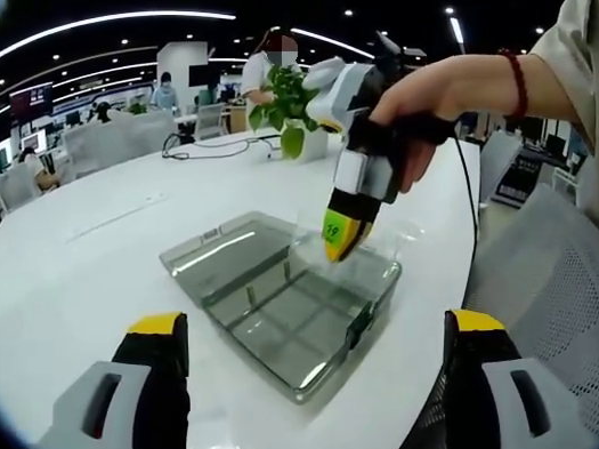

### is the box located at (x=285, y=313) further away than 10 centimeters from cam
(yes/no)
Yes.

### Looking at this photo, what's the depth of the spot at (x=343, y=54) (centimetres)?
454.1 centimeters.

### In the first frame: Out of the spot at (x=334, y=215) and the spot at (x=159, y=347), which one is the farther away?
The spot at (x=334, y=215).

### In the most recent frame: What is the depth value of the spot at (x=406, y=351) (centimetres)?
18.7 centimeters.

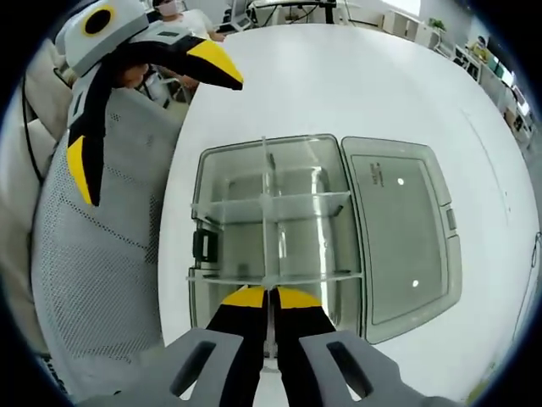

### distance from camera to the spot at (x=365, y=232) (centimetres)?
11.8 centimeters.

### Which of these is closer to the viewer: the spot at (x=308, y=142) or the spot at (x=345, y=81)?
The spot at (x=308, y=142).

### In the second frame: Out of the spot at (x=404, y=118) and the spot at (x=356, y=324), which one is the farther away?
The spot at (x=404, y=118).

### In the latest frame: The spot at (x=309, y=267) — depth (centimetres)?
14.5 centimeters.

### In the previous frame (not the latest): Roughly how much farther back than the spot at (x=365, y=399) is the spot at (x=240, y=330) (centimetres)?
6.3 centimeters.

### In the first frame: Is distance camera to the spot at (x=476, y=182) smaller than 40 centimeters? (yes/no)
No.

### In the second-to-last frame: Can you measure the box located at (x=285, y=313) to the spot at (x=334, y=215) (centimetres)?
11.5 centimeters.

